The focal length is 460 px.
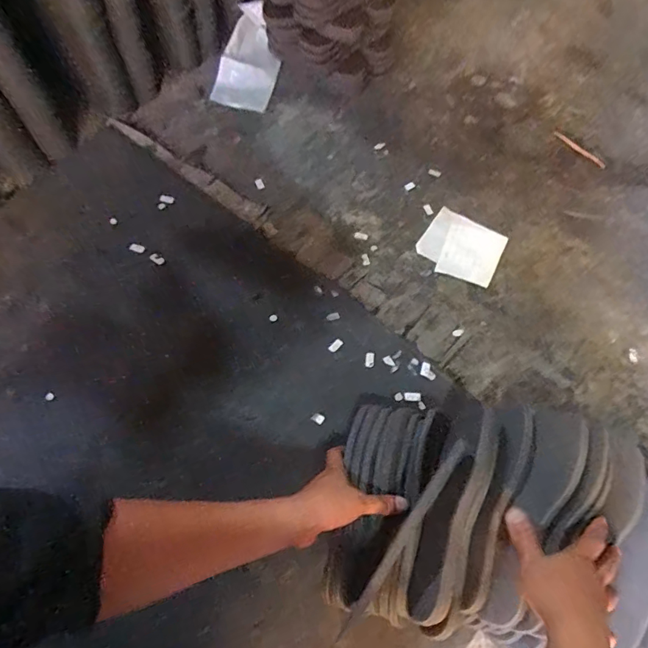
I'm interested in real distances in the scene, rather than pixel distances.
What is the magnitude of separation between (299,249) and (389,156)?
11.41 inches

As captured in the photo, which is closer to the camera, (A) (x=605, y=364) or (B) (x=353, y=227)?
(A) (x=605, y=364)

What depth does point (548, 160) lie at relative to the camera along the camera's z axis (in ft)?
3.119

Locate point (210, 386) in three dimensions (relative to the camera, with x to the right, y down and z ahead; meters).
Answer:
(-0.174, 0.098, 0.711)

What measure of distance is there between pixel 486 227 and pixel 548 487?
0.528m

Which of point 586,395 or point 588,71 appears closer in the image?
point 586,395

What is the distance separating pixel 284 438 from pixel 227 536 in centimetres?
24.0

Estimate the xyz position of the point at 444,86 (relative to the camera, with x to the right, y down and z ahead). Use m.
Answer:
(0.274, -0.533, 1.066)

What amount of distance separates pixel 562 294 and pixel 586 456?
1.260 ft

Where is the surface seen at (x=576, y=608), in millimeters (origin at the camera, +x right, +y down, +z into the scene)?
(208, 233, 352)

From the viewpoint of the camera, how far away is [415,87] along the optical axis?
105.9 cm

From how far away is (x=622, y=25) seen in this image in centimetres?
115.9

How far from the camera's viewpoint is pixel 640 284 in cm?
79.1

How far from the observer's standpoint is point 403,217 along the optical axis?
0.877 metres

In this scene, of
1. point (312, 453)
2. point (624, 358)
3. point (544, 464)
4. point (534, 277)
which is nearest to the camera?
point (544, 464)

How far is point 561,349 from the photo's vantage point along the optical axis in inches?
28.74

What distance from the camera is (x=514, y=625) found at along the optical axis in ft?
1.437

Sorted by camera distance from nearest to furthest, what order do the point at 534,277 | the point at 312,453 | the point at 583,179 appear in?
the point at 312,453 < the point at 534,277 < the point at 583,179

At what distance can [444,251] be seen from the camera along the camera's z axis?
0.830 meters

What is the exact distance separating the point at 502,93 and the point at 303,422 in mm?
885

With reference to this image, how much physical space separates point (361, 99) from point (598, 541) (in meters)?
0.934

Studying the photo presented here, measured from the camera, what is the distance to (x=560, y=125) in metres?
1.000

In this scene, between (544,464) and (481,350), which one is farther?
(481,350)
